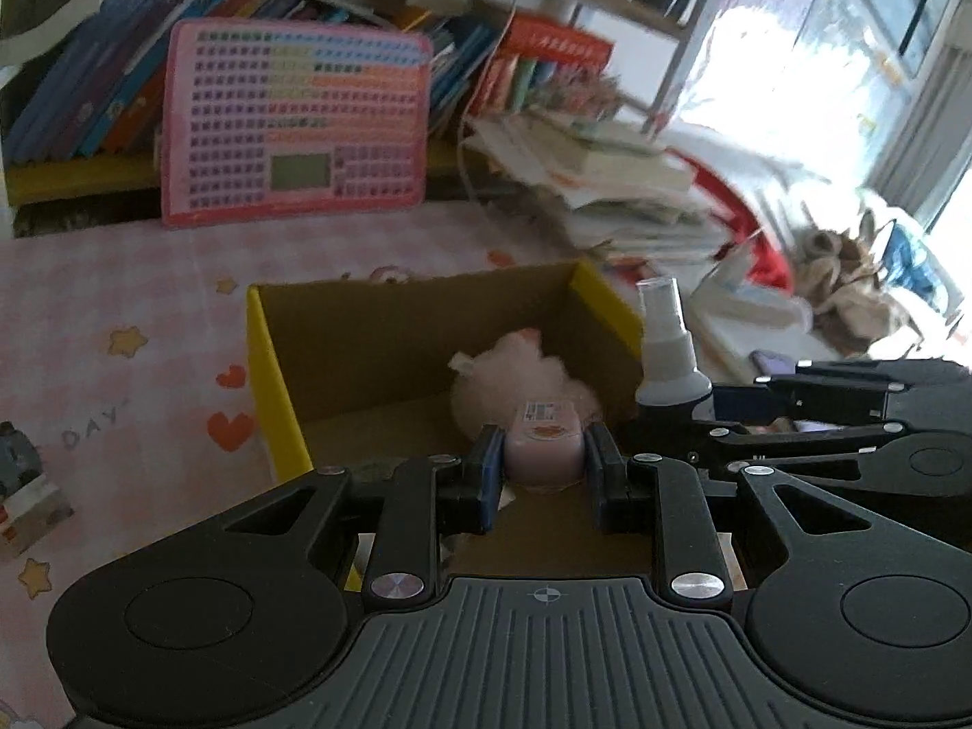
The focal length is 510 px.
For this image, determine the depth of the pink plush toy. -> approx. 0.324 m
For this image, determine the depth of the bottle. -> approx. 0.199 m
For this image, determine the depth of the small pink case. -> approx. 0.119 m
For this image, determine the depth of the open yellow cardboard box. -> approx. 0.219 m
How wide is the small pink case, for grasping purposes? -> approx. 0.019 m
